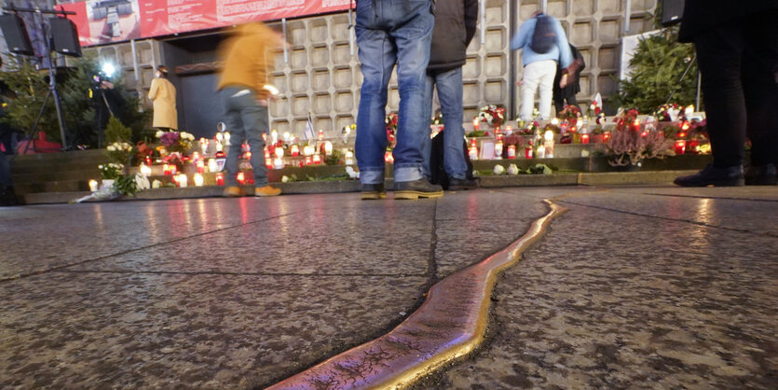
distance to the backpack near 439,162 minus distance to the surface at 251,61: -0.52 meters
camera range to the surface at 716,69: 2.04 meters
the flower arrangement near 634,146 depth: 3.55 meters
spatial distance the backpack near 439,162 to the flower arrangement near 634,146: 1.77 meters
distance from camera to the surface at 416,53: 2.08 meters
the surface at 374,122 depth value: 2.14 meters
